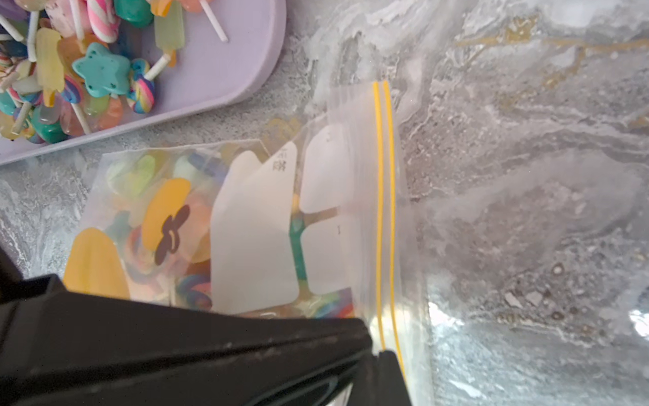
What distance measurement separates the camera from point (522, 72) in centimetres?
10.2

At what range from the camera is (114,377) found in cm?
7.8

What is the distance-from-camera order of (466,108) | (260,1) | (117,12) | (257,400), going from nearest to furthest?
(257,400) → (466,108) → (260,1) → (117,12)

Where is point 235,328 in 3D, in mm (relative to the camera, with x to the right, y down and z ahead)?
(-21, 29, 91)

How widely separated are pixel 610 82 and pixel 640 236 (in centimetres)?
4.5

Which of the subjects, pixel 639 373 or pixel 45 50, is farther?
pixel 45 50

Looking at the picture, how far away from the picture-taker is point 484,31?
106 mm

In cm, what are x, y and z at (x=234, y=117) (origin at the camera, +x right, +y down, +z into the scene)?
(-4.2, -3.9, 17.1)

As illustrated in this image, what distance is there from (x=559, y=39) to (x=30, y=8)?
0.235m

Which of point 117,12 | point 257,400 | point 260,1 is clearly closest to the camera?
point 257,400

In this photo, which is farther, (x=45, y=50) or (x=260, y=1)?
(x=45, y=50)

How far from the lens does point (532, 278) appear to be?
0.110m

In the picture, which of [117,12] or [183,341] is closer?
[183,341]

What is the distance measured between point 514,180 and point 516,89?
29mm

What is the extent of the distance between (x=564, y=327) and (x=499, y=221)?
3.9 cm

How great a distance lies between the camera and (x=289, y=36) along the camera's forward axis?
5.82 inches

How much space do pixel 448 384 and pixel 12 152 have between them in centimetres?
33.6

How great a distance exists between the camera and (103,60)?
0.179m

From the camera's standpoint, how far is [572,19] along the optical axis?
9.2 centimetres

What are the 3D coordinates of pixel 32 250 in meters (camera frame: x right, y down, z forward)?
(-0.220, 0.033, 0.300)

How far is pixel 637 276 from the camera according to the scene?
0.306 ft

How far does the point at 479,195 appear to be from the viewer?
0.377 feet

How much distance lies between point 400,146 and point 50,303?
0.347ft
